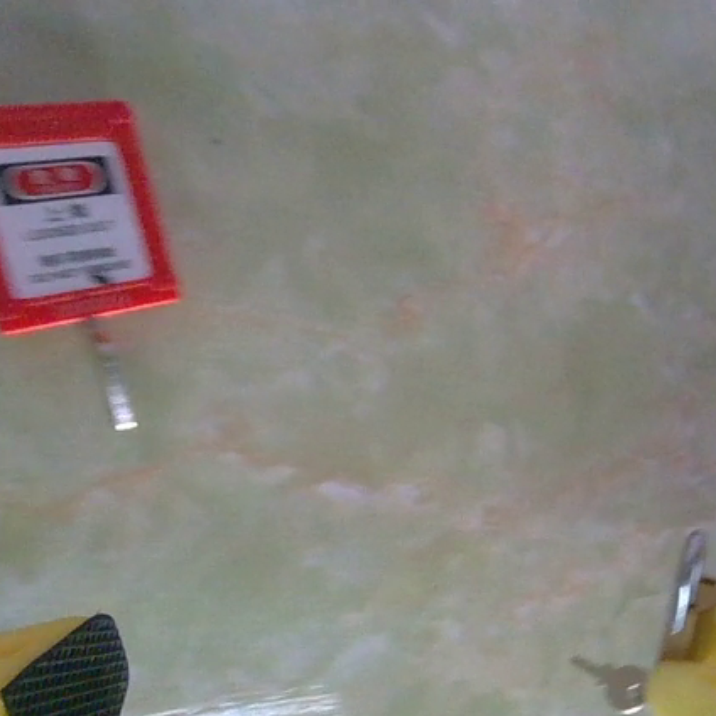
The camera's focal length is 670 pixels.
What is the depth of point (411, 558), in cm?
22.0
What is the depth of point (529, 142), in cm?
22.9
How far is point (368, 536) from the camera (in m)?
0.21
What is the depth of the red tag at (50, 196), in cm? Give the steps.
Real size ≈ 4.4 cm
Endpoints: (27, 106), (82, 317)
Apparent size = √((82 - 27)² + (317 - 106)²) = 218 px
Depth = focal length · real size / apparent size = 670 · 4.4 / 218 = 13.5 cm
